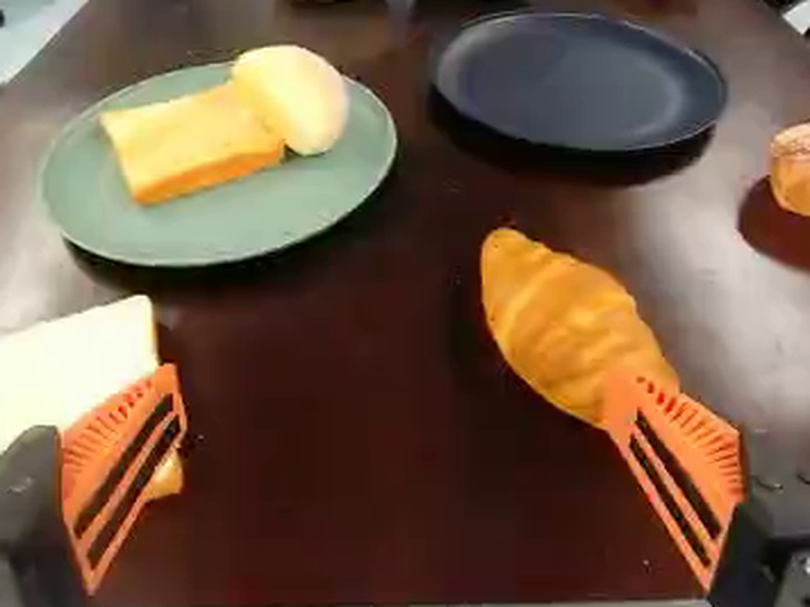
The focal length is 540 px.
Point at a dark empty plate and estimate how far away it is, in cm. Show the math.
Location: (579, 80)
Endpoints: (437, 58), (719, 114)
Size in the image = sqrt((719 - 437)^2 + (114 - 58)^2) = 288 px
Physical size: about 24.5 cm
Distance from the camera = focal length * physical size / size in the image = 540 * 24.5 / 288 = 45.9 cm
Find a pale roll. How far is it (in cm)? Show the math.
Location: (294, 98)
Endpoints: (265, 121), (326, 63)
Size in the image = sqrt((326 - 265)^2 + (121 - 63)^2) = 84 px
Physical size: about 6.4 cm
Distance from the camera = focal length * physical size / size in the image = 540 * 6.4 / 84 = 41.1 cm
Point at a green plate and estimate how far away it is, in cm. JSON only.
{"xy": [180, 235], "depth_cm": 35.5}
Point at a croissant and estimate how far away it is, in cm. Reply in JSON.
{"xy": [560, 326], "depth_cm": 26.0}
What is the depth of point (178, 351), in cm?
30.1
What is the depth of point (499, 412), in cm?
27.4
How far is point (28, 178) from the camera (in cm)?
40.4
